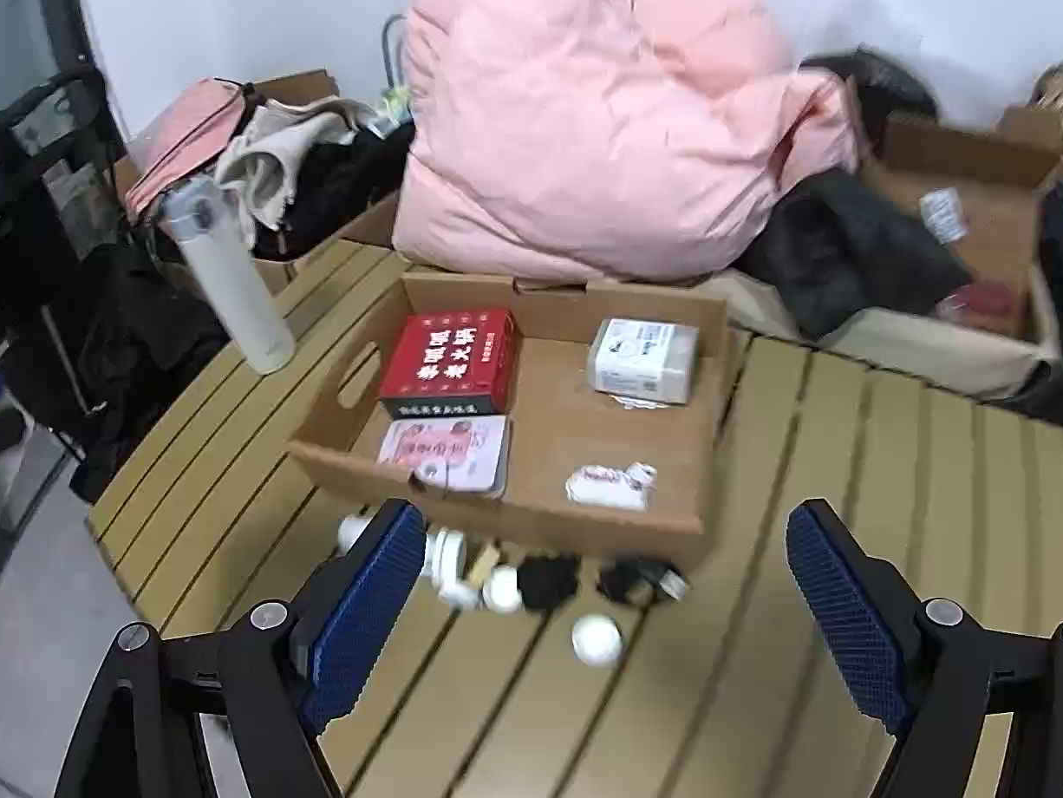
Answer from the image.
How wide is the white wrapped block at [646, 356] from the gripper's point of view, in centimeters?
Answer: Around 8.3 centimeters across.
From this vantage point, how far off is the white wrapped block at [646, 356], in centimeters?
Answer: Close to 42.1 centimeters.
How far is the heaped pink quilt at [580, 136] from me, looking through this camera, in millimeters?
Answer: I'd estimate 445 millimeters.
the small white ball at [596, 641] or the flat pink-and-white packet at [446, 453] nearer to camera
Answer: Should be the small white ball.
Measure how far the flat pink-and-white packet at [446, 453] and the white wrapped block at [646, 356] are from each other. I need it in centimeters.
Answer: Estimated: 17.5 centimeters.
